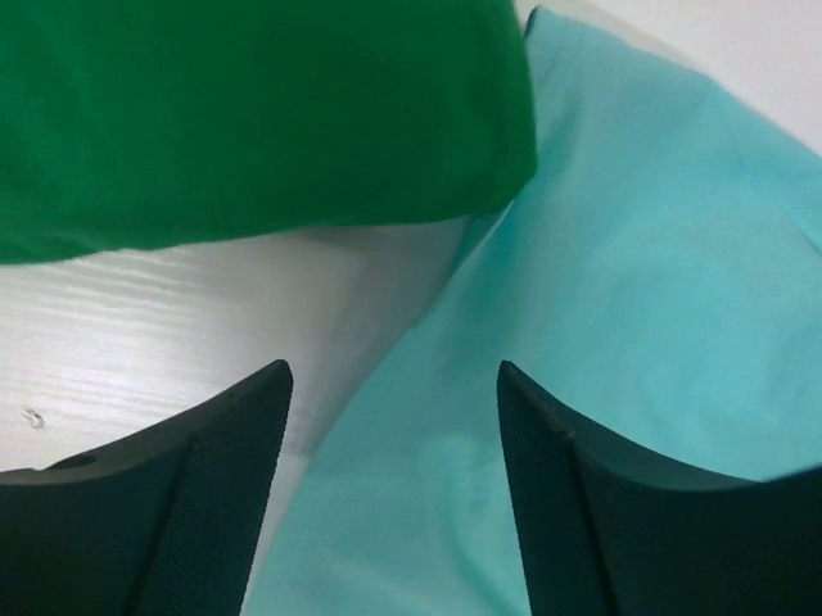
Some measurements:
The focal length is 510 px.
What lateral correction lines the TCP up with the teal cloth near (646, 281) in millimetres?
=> Right: 100 mm
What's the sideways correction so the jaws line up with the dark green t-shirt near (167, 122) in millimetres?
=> Left: 51 mm
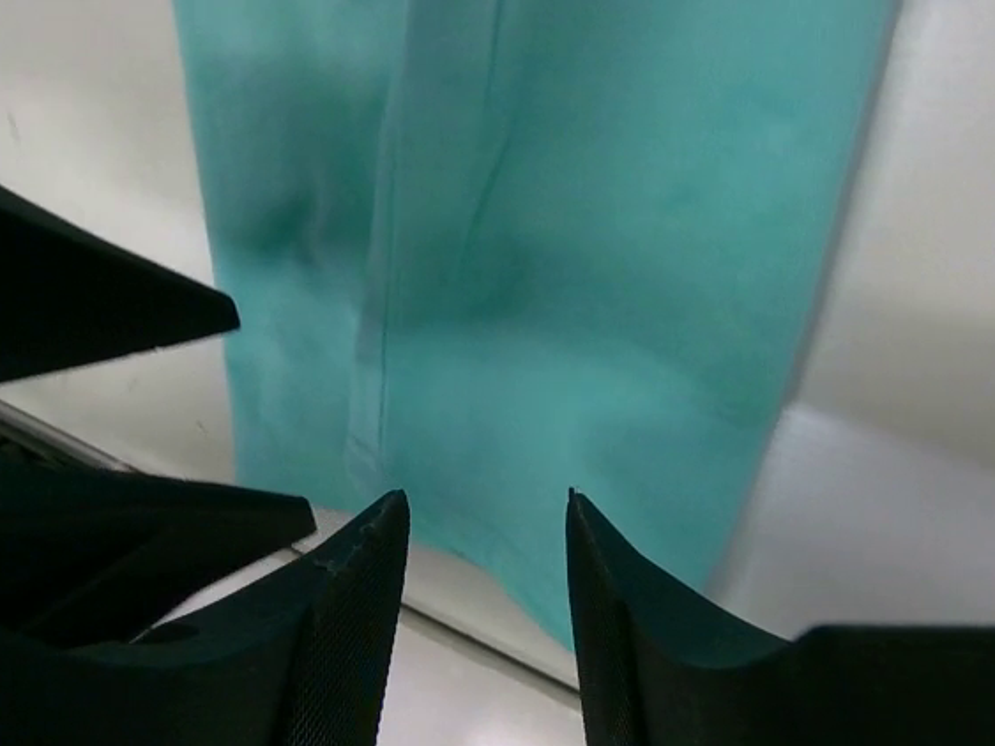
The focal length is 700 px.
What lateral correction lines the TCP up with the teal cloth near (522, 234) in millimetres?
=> Right: 8 mm
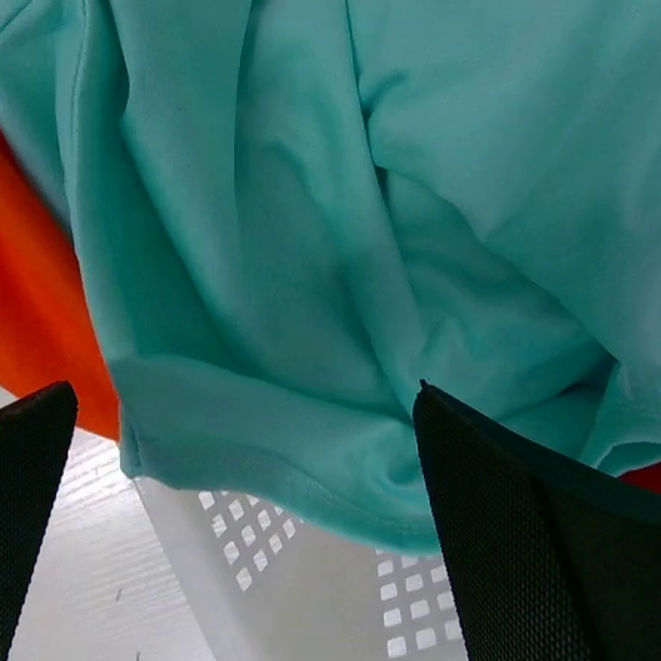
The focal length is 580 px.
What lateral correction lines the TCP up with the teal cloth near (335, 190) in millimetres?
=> Right: 28 mm
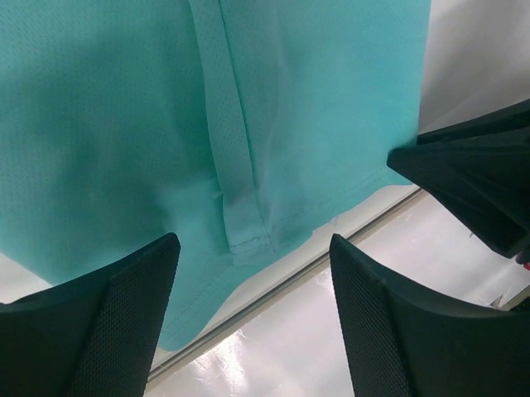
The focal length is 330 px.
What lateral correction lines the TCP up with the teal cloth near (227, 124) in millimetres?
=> Left: 8 mm
